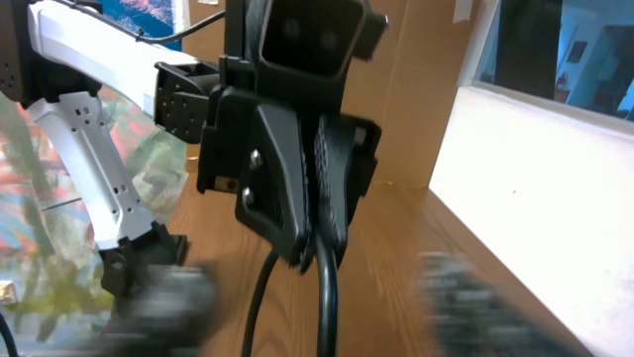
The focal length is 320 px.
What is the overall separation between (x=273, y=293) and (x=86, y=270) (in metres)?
0.940

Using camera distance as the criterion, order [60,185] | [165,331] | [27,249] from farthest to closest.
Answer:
[27,249] → [60,185] → [165,331]

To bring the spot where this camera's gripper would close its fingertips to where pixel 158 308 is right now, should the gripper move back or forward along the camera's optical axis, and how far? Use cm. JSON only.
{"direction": "back", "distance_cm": 2.6}

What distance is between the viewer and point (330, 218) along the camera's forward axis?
0.387ft

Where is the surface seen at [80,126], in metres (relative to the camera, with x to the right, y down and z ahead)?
(-0.278, -0.060, 0.380)

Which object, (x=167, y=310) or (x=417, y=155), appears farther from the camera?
(x=417, y=155)

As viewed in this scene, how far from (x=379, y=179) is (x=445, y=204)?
226 millimetres

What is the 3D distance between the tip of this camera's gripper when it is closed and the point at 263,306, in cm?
52.2

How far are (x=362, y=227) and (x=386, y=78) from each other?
45.7 cm

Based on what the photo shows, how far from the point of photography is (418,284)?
2.224 ft

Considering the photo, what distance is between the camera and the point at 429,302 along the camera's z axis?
630 millimetres

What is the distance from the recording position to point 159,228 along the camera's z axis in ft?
1.493

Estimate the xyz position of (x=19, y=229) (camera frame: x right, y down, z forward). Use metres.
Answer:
(-0.986, 0.177, 1.065)

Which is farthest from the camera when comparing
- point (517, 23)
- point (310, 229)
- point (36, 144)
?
point (36, 144)

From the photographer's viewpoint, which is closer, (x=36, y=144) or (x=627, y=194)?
(x=627, y=194)

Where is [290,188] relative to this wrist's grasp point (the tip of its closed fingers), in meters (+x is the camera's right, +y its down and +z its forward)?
(-0.009, -0.030, 0.026)

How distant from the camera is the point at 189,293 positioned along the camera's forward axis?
3.19 inches

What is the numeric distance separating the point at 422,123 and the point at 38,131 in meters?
1.166

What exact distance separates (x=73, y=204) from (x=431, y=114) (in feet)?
3.945

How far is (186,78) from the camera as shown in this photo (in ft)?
0.853

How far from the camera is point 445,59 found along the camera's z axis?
0.968m

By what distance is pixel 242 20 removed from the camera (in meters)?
0.233

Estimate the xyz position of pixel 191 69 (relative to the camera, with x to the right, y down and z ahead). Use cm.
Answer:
(-11.2, -9.8, 29.2)

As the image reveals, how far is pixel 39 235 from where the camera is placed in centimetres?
108.3

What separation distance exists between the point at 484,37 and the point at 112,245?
1066mm

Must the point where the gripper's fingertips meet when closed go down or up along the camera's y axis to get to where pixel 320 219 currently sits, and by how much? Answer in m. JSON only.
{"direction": "up", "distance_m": 0.019}

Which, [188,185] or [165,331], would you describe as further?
[188,185]
